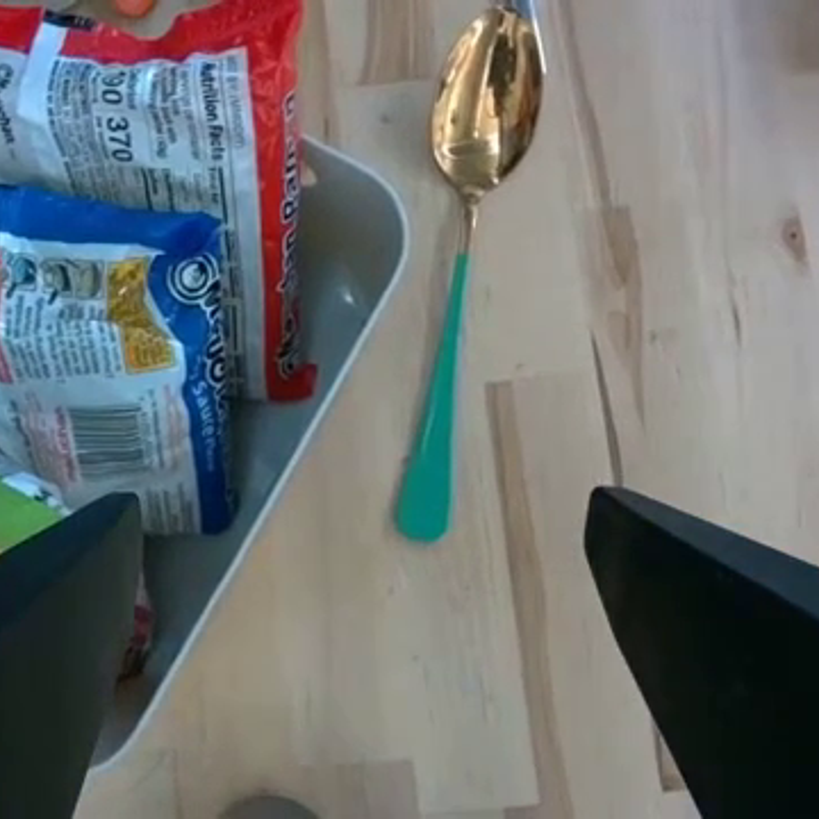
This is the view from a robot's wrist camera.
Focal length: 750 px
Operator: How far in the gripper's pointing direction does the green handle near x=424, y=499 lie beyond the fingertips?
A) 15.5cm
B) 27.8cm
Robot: A
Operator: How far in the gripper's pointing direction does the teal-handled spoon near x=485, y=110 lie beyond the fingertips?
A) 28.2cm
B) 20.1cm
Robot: B
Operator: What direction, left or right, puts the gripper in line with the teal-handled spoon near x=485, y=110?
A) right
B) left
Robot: A
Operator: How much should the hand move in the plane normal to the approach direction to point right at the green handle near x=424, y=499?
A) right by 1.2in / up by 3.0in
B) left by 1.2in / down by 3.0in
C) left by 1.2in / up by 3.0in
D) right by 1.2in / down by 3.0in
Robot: D
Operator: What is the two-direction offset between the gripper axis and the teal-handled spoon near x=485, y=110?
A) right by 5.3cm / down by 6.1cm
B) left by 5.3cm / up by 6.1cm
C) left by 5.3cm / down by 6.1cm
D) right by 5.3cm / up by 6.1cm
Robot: D
